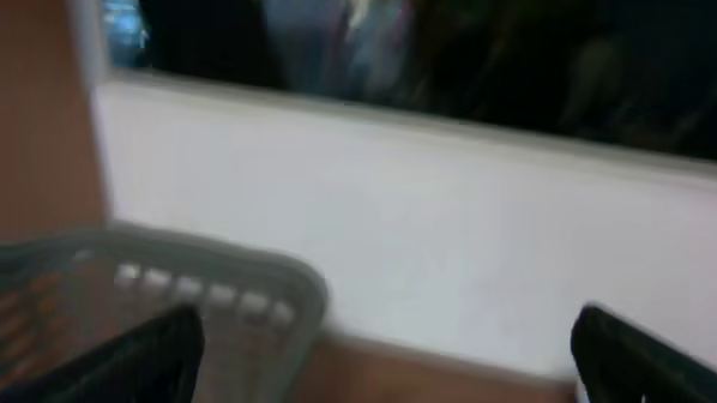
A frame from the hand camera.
[INFO] sideways move to the basket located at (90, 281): Left 30 cm
[INFO] fingertip advance needed to reach the basket: 24 cm
